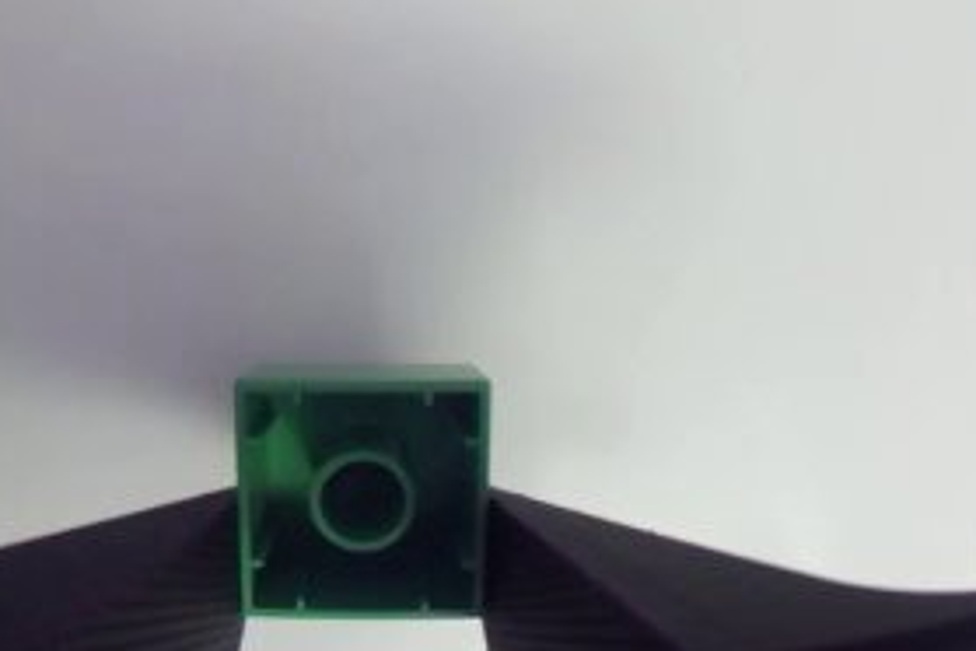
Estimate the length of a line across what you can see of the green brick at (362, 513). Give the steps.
Actual span ~ 3.3 cm
Edges: (362, 369), (362, 614)
Apparent span = 614 - 369 = 245 px
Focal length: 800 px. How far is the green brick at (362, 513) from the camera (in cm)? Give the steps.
Distance = focal length * actual span / apparent span = 800 * 3.3 / 245 = 10.8 cm
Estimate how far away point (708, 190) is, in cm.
13.8
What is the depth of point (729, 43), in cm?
13.7
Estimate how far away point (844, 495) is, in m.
0.140
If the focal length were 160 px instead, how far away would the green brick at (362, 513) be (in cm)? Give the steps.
Distance = focal length * actual span / apparent span = 160 * 3.3 / 245 = 2.2 cm
